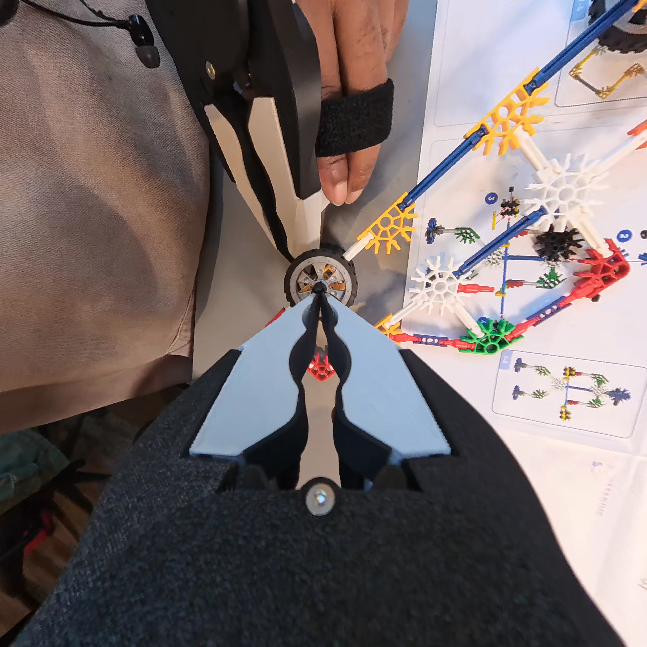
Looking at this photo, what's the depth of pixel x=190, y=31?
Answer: Approx. 111 millimeters
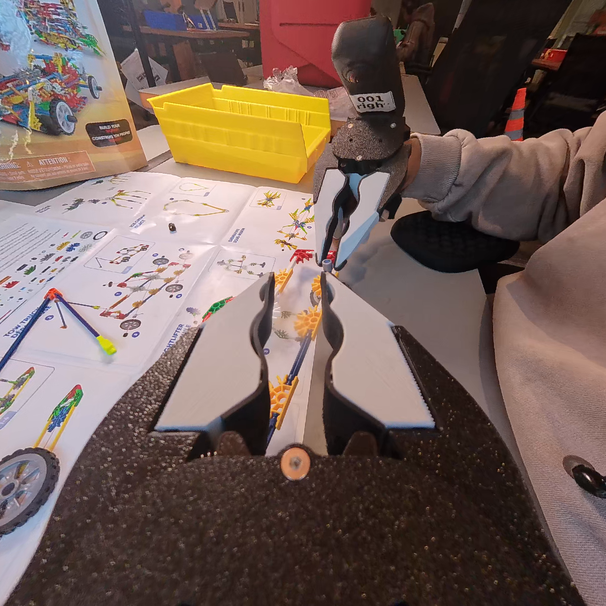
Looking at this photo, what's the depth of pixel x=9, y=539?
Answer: Approx. 144 millimeters
